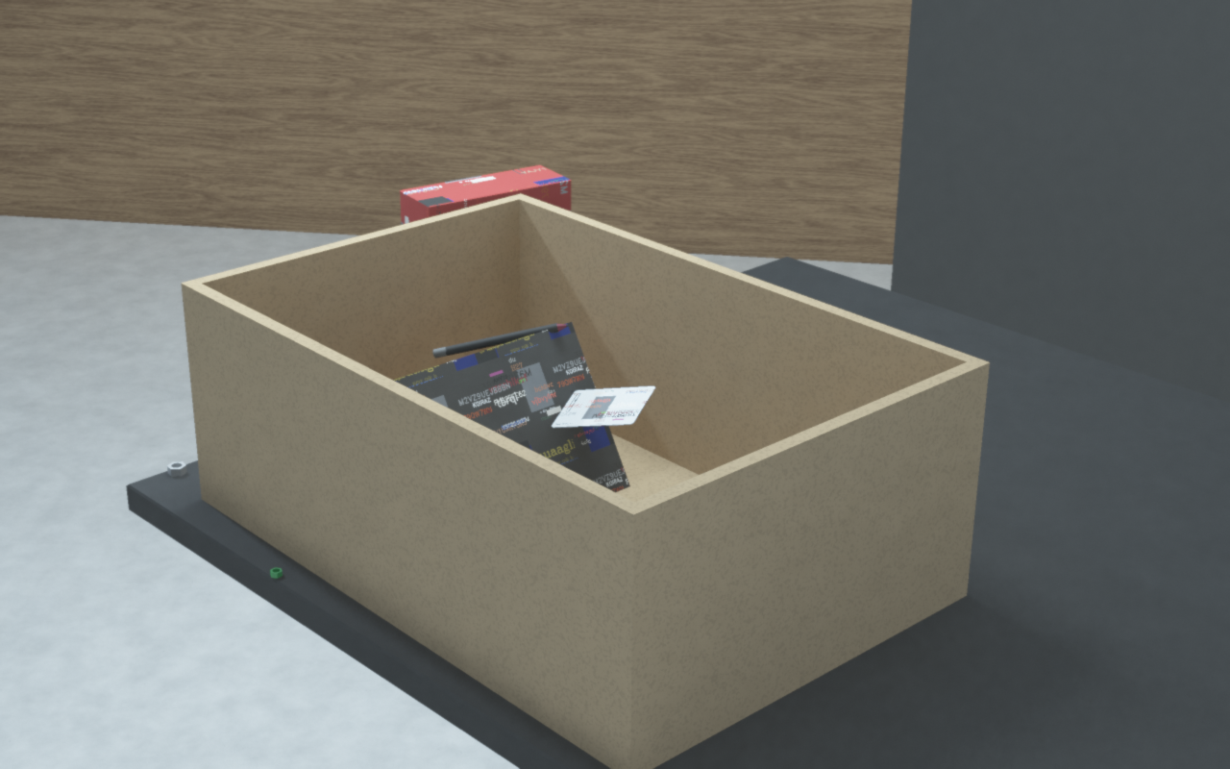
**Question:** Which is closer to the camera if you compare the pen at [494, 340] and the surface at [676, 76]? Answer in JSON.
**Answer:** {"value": "pen at [494, 340]"}

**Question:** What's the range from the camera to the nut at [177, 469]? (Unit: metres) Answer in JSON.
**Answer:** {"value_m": 1.77}

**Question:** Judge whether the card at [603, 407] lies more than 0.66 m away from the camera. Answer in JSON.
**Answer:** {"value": true}

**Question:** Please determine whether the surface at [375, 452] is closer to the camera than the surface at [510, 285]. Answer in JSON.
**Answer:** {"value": true}

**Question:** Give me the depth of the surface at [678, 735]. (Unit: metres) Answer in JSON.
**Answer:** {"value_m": 1.35}

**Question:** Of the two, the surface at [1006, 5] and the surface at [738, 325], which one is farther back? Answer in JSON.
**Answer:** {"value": "surface at [1006, 5]"}

